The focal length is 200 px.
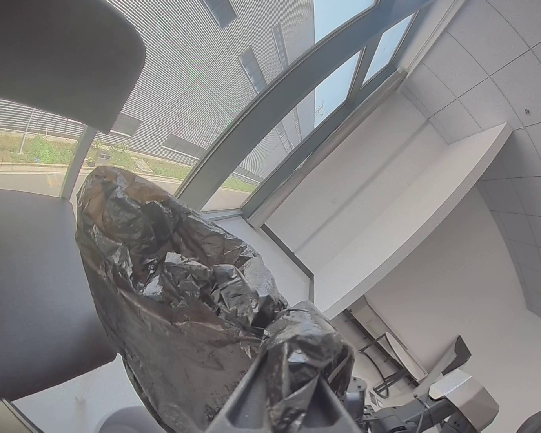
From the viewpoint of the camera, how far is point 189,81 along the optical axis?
67.7 cm

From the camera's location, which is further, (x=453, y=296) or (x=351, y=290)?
(x=453, y=296)

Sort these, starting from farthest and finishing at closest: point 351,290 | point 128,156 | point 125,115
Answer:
point 351,290
point 128,156
point 125,115

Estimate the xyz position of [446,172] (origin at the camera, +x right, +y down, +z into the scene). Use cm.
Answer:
(176.4, -50.1, 164.0)

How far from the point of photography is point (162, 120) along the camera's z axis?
72.7 cm

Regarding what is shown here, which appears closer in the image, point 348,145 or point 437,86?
point 437,86

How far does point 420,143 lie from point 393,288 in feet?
6.628

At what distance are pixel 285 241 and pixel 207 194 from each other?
74.46 inches

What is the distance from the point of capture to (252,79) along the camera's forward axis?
93.8 cm

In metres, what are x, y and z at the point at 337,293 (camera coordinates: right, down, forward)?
(0.641, 0.720, 1.773)

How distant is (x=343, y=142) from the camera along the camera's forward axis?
259.4 centimetres

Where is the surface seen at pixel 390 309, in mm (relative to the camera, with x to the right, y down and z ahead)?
(1668, 1247, 2354)

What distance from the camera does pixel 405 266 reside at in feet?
7.626

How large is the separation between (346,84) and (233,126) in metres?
1.541

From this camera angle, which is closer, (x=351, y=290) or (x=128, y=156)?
(x=128, y=156)

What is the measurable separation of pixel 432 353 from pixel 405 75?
3.920 metres

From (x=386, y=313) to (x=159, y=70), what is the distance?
10.612 ft

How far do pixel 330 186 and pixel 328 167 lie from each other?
256 mm

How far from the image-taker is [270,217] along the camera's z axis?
9.535ft

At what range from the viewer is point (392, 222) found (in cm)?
198.8

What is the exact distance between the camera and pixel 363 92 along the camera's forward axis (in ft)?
7.199

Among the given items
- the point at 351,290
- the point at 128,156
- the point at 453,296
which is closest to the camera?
the point at 128,156

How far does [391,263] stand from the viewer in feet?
4.990
